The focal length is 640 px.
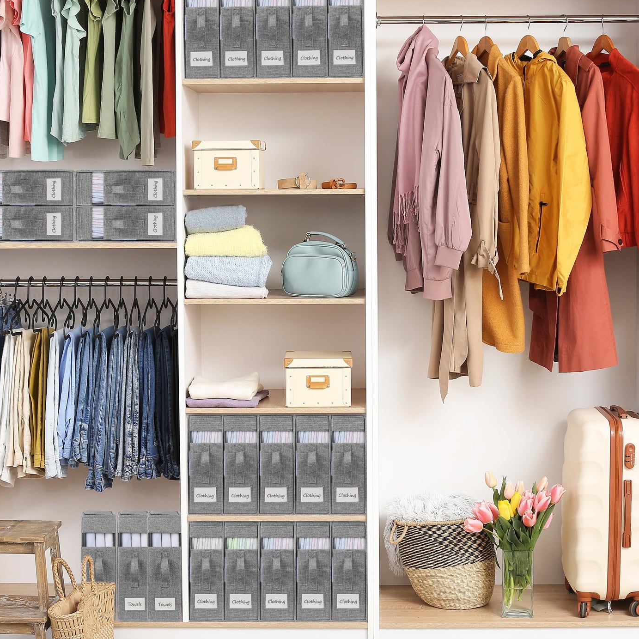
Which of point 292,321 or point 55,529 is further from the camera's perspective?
point 292,321

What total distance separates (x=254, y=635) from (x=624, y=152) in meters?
2.28

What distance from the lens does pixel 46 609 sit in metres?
2.17

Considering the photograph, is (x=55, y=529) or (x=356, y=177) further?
(x=356, y=177)

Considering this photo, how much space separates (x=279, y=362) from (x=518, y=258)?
1.08 m

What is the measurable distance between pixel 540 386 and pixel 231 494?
1.39 m

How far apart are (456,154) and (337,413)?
1026 mm

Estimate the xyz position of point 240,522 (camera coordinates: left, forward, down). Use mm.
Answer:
(290, 2368, 750)

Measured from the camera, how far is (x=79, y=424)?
7.98 feet

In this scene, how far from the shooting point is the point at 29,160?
9.08ft

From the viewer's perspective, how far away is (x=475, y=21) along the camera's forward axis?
255 cm

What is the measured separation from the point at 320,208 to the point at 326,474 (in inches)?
43.4

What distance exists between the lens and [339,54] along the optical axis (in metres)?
2.30

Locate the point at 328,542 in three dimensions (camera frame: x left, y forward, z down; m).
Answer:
(-0.03, 2.35, 0.82)

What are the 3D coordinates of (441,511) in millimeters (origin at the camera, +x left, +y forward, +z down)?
(-469, 2452, 738)

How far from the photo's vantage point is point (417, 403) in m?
2.79

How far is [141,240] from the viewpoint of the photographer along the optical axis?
239 centimetres

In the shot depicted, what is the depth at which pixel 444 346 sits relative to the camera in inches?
95.3

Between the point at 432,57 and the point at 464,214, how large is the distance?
61 centimetres

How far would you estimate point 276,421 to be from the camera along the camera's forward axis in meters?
2.36
